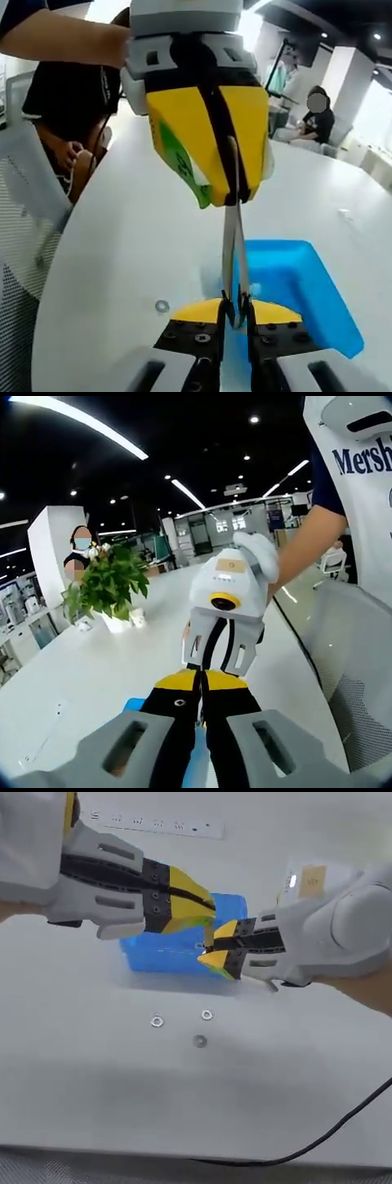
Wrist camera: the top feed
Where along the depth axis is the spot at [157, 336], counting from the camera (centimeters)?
17.2 cm.
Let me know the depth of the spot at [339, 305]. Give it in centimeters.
17.0 cm.
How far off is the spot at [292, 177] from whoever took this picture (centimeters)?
Approximately 54.3 cm.
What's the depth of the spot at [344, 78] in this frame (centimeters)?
About 269.8 cm.
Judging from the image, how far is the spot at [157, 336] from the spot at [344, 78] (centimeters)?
Looks like 443.9 cm.
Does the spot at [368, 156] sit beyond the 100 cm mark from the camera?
Yes.
